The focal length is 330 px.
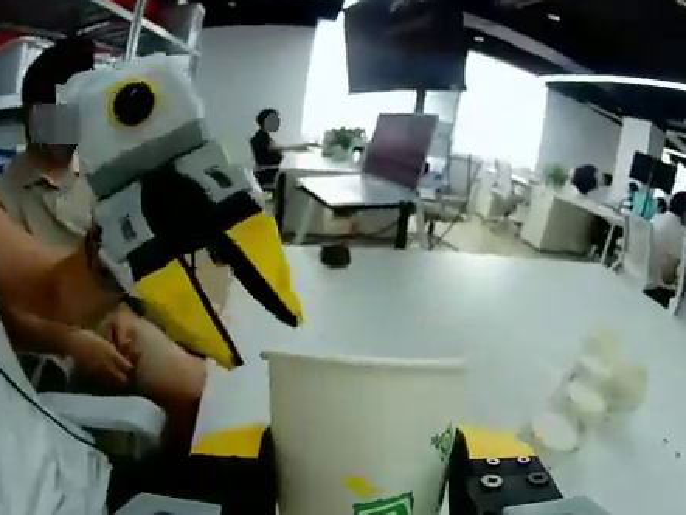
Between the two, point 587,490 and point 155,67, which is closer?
point 155,67

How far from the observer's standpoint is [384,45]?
34.70 inches

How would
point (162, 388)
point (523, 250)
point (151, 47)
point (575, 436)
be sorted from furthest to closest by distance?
1. point (523, 250)
2. point (151, 47)
3. point (162, 388)
4. point (575, 436)

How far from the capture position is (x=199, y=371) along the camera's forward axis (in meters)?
0.62

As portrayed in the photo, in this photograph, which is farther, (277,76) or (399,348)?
(277,76)

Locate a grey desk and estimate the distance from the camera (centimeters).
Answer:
(356, 190), 98.8 centimeters

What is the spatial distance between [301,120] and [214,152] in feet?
16.71

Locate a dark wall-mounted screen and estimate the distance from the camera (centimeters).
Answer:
(405,25), 75.8 centimeters

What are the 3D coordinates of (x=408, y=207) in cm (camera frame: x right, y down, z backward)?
(18.1, -14.1, -88.8)

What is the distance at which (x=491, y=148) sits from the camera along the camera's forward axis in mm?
4886

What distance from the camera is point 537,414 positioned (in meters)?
0.24

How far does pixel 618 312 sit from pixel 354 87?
114.7 cm

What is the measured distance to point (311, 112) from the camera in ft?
15.63

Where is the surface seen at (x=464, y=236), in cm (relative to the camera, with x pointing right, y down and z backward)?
(148.5, -27.1, -382.9)

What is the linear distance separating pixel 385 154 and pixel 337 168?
1.46 metres

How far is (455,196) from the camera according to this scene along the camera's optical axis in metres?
2.81

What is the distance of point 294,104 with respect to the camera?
4.67 meters

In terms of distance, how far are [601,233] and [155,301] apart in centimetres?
522.7

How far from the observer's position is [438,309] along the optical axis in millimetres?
586
